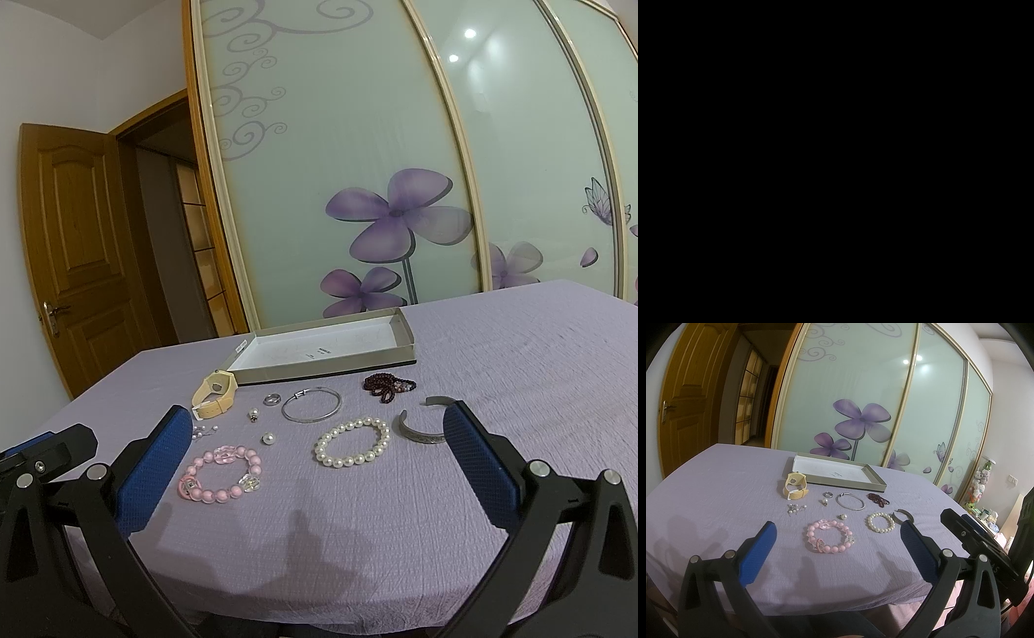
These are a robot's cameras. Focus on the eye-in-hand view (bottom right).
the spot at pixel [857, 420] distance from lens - 0.942m
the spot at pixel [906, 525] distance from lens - 0.101m
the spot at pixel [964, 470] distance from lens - 1.477m
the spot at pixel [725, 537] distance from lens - 0.175m
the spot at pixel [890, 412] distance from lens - 0.953m
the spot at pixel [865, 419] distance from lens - 0.946m
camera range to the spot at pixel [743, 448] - 0.529m
